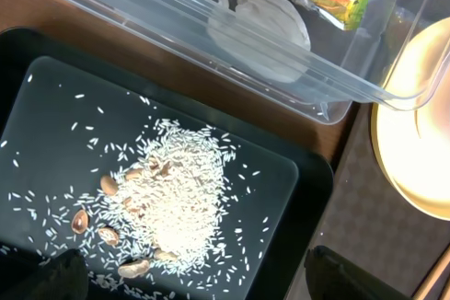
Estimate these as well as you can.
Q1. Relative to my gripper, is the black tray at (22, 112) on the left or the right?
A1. left

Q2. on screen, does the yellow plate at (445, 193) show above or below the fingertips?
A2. above

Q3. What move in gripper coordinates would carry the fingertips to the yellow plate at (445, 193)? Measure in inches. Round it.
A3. right: 10 inches, down: 3 inches, forward: 7 inches

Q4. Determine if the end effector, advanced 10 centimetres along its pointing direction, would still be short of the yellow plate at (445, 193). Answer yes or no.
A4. yes

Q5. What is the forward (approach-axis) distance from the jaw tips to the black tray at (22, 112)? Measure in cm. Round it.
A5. 16 centimetres

